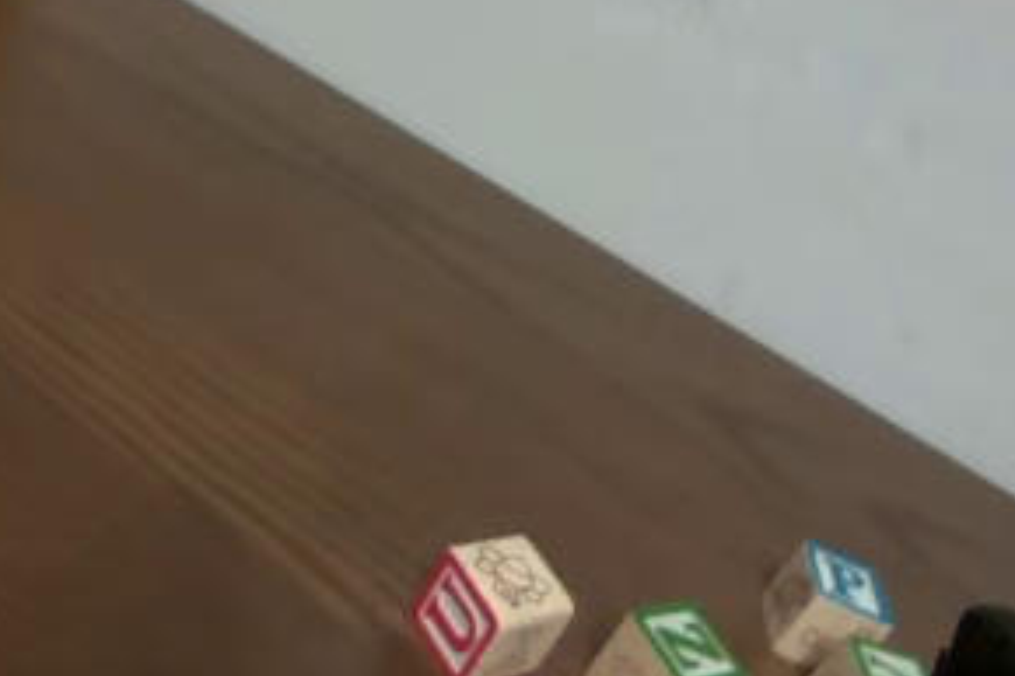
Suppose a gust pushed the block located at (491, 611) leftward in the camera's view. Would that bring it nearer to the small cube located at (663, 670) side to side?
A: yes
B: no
B: no

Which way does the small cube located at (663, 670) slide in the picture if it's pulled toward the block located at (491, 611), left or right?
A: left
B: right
A: left

